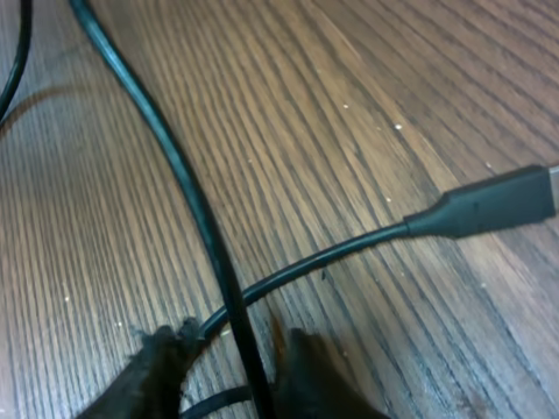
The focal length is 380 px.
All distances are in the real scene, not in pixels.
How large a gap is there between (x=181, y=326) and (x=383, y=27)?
0.430 feet

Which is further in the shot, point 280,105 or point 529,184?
point 280,105

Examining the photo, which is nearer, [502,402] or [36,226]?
[502,402]

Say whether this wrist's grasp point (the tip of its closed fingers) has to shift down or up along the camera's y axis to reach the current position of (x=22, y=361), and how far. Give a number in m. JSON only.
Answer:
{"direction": "down", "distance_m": 0.020}

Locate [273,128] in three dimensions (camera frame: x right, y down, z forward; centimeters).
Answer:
(-0.3, -3.0, 13.9)

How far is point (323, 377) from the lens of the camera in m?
0.068

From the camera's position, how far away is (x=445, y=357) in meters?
0.105

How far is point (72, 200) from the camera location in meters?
0.145

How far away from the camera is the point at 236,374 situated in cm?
11.2

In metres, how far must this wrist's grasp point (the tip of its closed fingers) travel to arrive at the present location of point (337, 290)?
0.036

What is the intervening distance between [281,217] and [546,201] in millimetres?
76

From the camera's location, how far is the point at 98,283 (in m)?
0.130

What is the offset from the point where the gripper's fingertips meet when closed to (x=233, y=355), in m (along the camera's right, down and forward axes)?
(-0.004, 0.010, 0.020)

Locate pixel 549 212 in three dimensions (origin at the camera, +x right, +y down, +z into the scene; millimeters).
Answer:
(75, 1, 114)

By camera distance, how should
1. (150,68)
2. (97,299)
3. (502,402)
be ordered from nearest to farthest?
(502,402) → (97,299) → (150,68)

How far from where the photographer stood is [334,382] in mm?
66

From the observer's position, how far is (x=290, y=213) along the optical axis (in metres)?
0.127

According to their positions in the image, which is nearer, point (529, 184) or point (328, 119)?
point (529, 184)

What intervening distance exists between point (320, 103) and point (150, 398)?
0.366 feet

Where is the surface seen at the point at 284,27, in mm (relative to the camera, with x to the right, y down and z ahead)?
(2, -75, 155)

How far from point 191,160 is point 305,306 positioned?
0.068 metres

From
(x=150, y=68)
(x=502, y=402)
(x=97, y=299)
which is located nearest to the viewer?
(x=502, y=402)

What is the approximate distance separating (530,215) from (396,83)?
60mm

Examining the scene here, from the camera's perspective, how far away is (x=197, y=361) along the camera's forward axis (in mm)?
115

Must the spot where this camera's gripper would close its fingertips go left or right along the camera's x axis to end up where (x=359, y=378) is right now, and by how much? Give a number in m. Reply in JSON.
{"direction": "right", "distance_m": 0.032}

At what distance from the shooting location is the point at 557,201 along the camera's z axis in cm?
11.5
